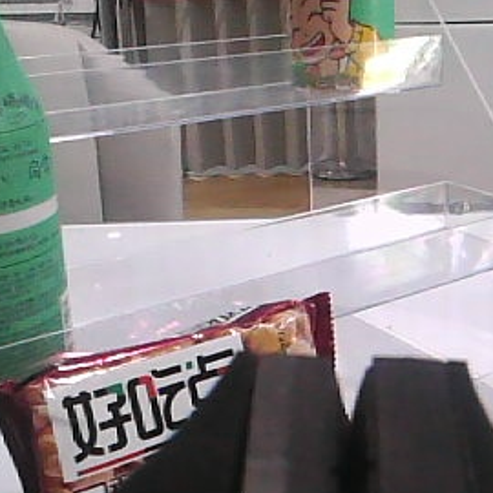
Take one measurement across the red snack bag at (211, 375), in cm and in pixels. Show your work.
Real size ~ 13.9 cm
Endpoints: (15, 463), (332, 322)
Size in pixels = sqrt((332 - 15)**2 + (463 - 322)**2) = 347 px
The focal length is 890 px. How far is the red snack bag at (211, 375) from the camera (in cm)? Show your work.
Distance from the camera = focal length * real size / size in pixels = 890 * 13.9 / 347 = 35.7 cm
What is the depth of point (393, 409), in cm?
9.8
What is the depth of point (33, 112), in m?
0.35
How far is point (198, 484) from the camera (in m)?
0.08
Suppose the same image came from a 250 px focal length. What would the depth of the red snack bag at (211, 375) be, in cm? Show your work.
Distance from the camera = focal length * real size / size in pixels = 250 * 13.9 / 347 = 10.0 cm
